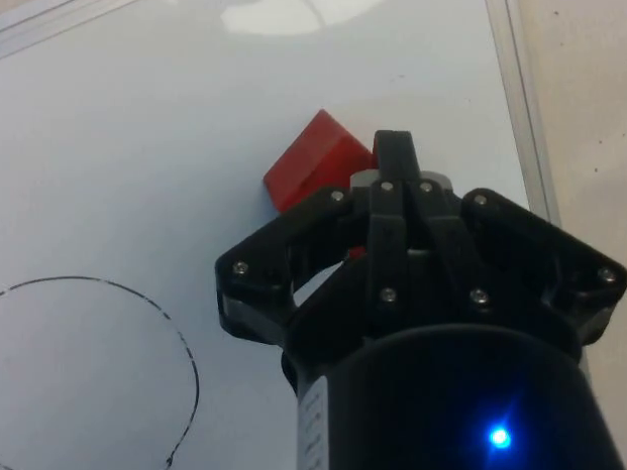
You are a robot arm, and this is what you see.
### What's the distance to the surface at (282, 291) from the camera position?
6.2 inches

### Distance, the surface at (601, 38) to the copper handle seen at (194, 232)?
not visible

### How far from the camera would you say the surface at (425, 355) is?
4.5 inches

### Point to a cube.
(312, 162)

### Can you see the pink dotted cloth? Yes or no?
no

